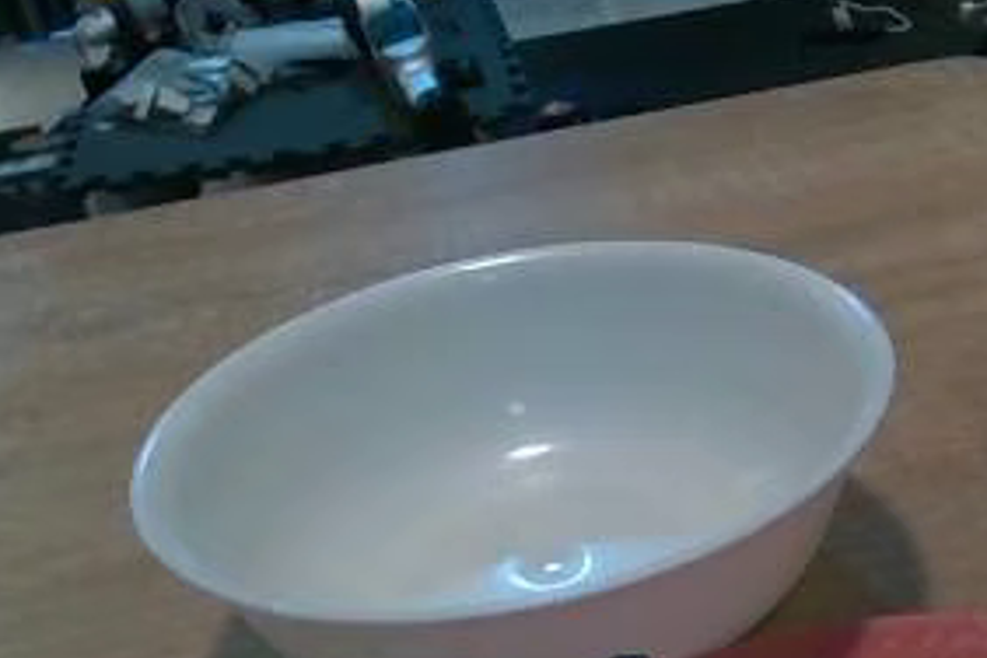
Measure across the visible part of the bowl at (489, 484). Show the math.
Actual size: about 13.7 cm
Edge pixels: (193, 586), (892, 348)
Size in pixels = sqrt((892 - 193)^2 + (586 - 348)^2) = 738 px
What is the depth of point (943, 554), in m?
0.310
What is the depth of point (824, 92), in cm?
60.8
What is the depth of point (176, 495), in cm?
27.3
